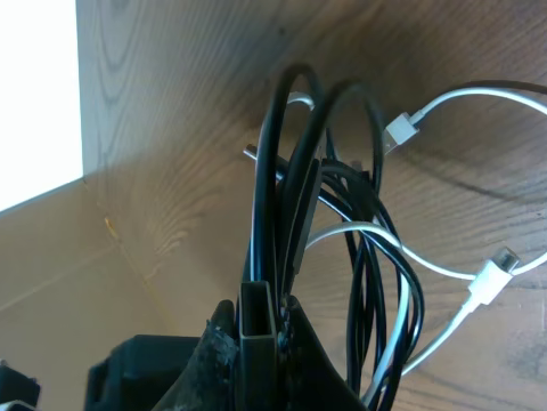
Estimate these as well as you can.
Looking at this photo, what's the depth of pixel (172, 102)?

It's 41.8cm away.

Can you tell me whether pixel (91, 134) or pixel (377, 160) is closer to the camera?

It looks like pixel (377, 160) is nearer.

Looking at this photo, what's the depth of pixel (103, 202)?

94.5cm, roughly.

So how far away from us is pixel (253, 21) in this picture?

Somewhere near 26.9cm.

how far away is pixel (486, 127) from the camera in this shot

I'd estimate 18.9cm.

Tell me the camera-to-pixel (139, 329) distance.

Maybe 96.1cm.

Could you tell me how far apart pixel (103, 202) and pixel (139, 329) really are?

Just about 34.9cm.

